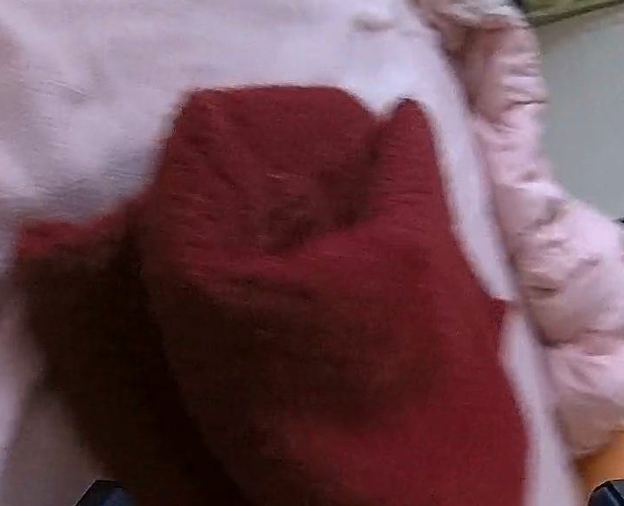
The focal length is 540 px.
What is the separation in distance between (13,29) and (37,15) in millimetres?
13

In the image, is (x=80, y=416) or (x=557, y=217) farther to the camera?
(x=557, y=217)

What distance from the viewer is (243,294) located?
0.342 feet

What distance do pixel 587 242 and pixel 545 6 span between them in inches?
30.97

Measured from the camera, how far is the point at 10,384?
0.103 meters

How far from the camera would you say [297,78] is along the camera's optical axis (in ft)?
0.964

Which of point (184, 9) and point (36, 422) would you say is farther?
point (184, 9)

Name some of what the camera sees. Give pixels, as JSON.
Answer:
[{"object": "folded red sweater", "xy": [327, 367]}]

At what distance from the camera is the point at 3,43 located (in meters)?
0.123

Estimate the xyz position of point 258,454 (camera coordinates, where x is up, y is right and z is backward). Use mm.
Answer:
(-44, -12, -113)

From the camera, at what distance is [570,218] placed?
0.846m

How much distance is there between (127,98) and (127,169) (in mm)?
28

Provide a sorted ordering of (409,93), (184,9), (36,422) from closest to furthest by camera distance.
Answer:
(36,422)
(184,9)
(409,93)

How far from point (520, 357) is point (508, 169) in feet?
1.002

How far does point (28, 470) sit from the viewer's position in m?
0.101

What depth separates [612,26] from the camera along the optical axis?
133.5cm

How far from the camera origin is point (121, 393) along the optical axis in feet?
0.418

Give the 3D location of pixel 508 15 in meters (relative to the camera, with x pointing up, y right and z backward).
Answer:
(0.436, 0.335, -0.850)
